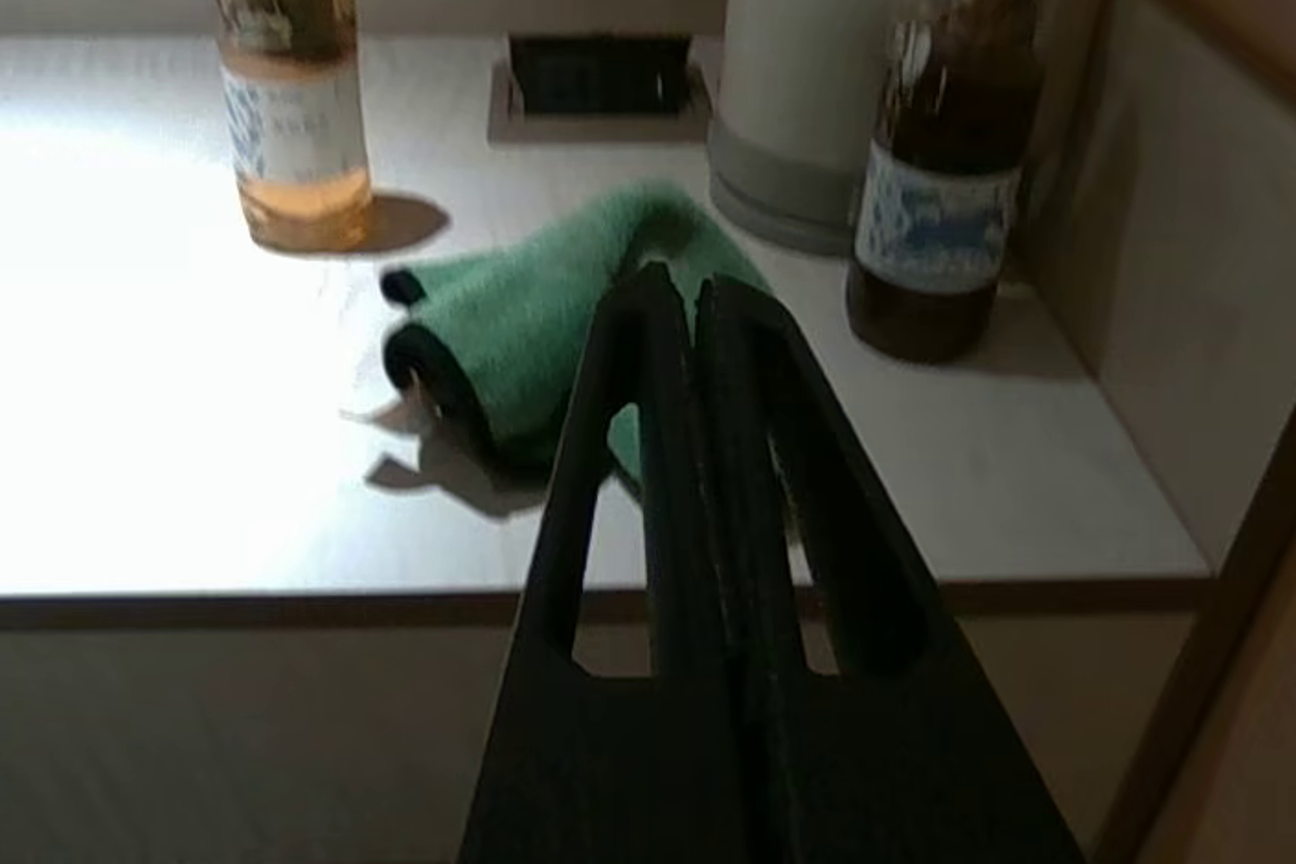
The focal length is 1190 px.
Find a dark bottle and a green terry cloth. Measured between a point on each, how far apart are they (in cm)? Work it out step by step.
Dark bottle: pixel (964, 43), depth: about 43.9 cm
Green terry cloth: pixel (482, 346), depth: about 42.0 cm
Offset across the image: about 20.9 cm
Depth offset = 43.9 - 42.0 = 1.9 cm
Total distance = sqrt(offset across the image^2 + depth offset^2) = sqrt(20.9^2 + 1.9^2) = 21.0 cm
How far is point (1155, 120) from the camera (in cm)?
45.1
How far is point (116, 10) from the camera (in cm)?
80.2
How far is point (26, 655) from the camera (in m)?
0.412
